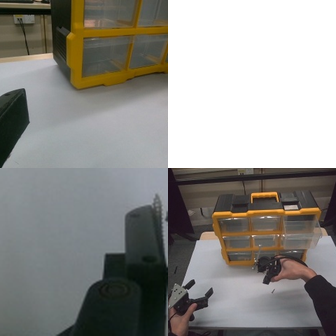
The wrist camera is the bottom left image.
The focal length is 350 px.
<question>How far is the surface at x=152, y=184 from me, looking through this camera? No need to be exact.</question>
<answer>From where the picture was taken, the surface at x=152, y=184 is about 18 centimetres away.</answer>
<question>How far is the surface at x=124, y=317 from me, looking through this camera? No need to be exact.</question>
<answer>From where the picture was taken, the surface at x=124, y=317 is about 6 centimetres away.</answer>
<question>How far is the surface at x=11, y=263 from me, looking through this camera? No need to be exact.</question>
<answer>From where the picture was taken, the surface at x=11, y=263 is about 20 centimetres away.</answer>
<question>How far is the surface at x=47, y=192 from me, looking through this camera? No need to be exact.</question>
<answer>From where the picture was taken, the surface at x=47, y=192 is about 19 centimetres away.</answer>
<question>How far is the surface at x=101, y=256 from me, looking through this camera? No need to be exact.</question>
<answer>From where the picture was taken, the surface at x=101, y=256 is about 19 centimetres away.</answer>
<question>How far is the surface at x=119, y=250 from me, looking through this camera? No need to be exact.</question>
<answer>From where the picture was taken, the surface at x=119, y=250 is about 19 centimetres away.</answer>
